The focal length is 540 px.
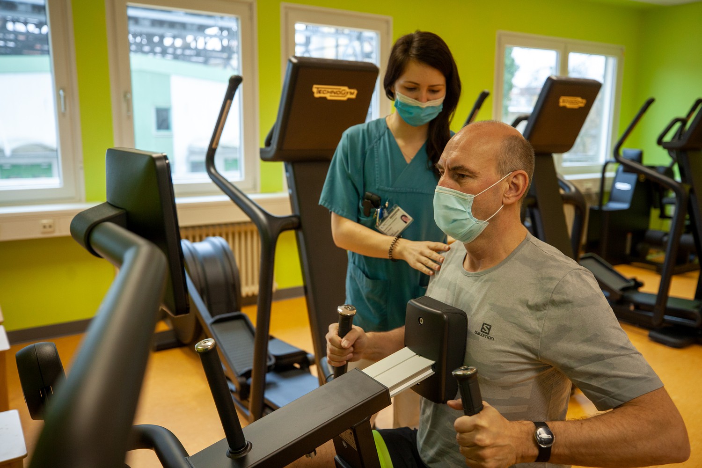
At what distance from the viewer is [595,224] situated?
601 centimetres

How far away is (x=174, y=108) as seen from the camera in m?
4.13

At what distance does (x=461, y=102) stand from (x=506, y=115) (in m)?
0.86

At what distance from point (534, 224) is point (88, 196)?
2972 mm

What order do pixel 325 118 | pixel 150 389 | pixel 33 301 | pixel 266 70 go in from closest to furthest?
pixel 325 118 → pixel 150 389 → pixel 33 301 → pixel 266 70

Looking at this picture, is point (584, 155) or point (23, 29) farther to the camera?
point (584, 155)

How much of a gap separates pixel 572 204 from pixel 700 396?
1.26 m

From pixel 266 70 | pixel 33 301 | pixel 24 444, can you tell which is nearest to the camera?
pixel 24 444

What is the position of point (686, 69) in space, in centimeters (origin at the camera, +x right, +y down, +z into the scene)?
(385, -190, 626)

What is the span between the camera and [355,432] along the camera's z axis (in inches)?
38.5

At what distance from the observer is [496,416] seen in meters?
0.97

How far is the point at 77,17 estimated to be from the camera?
11.7 ft

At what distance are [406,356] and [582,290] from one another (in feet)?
1.25

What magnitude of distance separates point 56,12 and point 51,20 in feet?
0.21

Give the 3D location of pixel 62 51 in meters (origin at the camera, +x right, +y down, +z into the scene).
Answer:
(-1.88, -1.19, 3.56)

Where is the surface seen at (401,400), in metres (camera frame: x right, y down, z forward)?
(0.18, 0.58, 1.90)

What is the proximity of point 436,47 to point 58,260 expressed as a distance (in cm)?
313

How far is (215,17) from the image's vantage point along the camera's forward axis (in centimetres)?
416

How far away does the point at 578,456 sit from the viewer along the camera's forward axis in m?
1.00

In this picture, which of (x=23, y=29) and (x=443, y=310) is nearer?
(x=443, y=310)

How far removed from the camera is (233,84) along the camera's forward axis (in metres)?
2.31

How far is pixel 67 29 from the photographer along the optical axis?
3.54 m

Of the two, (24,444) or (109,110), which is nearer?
(24,444)
